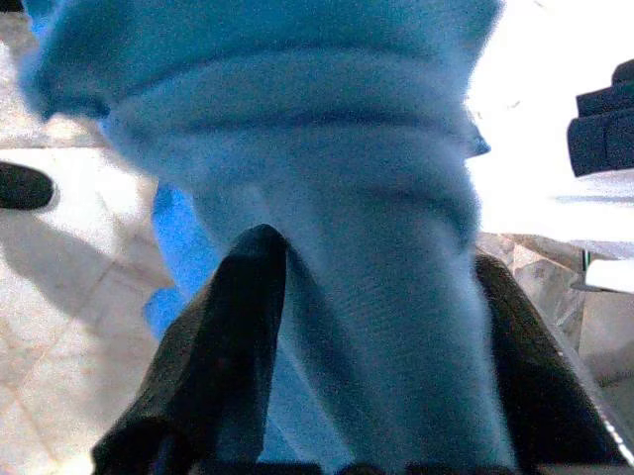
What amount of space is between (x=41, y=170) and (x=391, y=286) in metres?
0.695

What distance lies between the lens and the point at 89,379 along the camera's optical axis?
2.099ft

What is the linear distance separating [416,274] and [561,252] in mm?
1096

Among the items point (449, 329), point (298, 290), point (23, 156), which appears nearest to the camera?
point (449, 329)

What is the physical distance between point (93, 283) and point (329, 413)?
2.129 ft

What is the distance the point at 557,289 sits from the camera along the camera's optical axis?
0.987 metres

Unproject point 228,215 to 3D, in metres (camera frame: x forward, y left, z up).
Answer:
(0.097, 0.022, 0.005)

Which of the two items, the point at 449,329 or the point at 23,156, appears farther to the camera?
the point at 23,156

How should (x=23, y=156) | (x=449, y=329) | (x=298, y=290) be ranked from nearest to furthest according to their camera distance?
1. (x=449, y=329)
2. (x=298, y=290)
3. (x=23, y=156)

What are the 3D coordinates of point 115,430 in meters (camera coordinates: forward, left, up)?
(0.063, 0.032, -0.031)

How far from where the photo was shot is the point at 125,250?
64.7cm

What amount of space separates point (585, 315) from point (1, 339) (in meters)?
1.242

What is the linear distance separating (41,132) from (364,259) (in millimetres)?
698

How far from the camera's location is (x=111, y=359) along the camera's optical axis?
0.649 m

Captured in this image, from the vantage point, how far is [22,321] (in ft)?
1.984

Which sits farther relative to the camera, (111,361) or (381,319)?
(111,361)

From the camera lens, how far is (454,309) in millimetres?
62

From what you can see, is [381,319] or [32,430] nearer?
[381,319]

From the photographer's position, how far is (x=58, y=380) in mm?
625

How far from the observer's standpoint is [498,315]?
64mm

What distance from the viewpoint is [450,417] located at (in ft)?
0.202

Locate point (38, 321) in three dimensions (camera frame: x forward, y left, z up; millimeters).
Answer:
(612, 429, -133)
